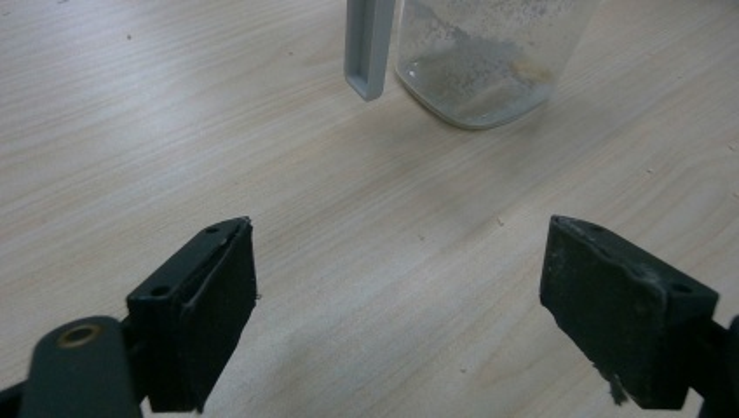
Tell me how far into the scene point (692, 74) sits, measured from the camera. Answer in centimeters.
around 20.3 centimeters
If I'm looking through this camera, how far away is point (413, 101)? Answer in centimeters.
around 19.2 centimeters
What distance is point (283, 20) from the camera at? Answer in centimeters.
around 23.3 centimeters
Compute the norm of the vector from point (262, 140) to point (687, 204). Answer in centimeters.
around 18.7 centimeters
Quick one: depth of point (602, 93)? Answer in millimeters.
around 196 millimeters
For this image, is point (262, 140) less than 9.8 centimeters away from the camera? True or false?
false
